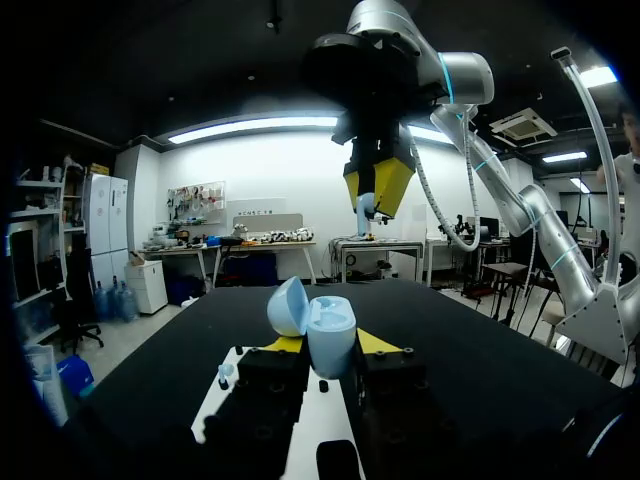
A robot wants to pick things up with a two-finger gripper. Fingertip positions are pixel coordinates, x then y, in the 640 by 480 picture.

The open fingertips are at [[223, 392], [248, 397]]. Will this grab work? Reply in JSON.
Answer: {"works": false, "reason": "misses"}

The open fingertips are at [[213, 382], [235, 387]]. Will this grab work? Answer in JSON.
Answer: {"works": true}

